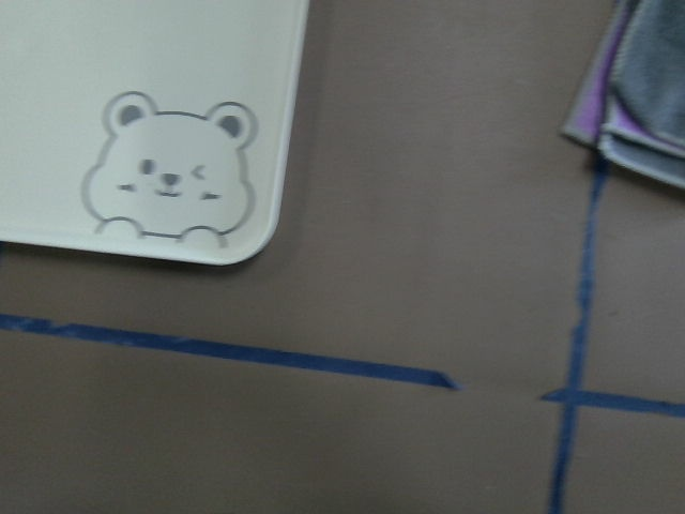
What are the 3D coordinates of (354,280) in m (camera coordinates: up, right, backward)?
(-0.016, 0.007, -0.331)

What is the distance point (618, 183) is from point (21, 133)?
1.334 ft

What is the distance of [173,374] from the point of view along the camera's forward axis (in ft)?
1.069

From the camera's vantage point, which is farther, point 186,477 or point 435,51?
point 435,51

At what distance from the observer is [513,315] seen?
32.9 cm

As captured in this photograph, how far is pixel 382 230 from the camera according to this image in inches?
13.11

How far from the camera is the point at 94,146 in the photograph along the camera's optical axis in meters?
0.335

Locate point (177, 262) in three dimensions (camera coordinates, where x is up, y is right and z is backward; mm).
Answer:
(-5, -111, -330)

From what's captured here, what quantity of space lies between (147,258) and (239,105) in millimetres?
120

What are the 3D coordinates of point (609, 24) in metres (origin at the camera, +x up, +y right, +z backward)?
(0.161, 0.185, -0.344)

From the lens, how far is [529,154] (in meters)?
0.337

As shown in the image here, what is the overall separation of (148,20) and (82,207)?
136mm

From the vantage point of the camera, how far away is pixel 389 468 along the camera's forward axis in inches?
12.68

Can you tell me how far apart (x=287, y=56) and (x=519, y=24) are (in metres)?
0.163

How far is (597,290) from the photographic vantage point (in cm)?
33.1

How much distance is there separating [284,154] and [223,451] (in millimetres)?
200

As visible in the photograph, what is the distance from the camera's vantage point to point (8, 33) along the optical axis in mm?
340

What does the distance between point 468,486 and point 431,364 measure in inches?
3.21

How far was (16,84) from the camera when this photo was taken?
338 millimetres
